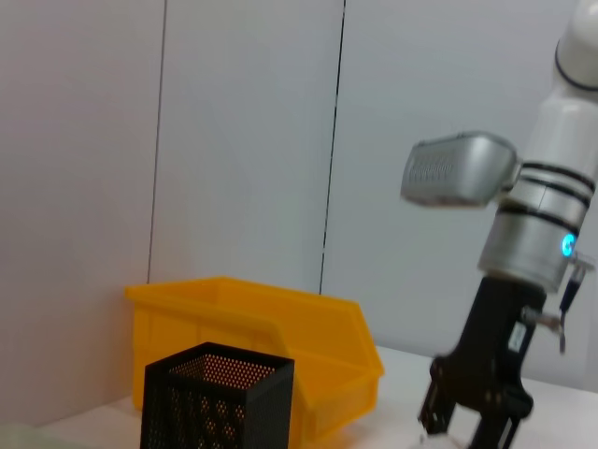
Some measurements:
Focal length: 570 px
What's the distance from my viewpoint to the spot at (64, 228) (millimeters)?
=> Approximately 504 millimeters.
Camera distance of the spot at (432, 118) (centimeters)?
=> Estimated at 85.6 centimeters.
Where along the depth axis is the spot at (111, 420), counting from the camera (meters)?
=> Its depth is about 0.527 meters.
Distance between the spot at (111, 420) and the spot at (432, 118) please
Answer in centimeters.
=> I get 60.3 centimeters.
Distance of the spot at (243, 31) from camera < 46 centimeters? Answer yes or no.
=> No.
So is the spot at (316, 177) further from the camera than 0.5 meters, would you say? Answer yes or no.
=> Yes.
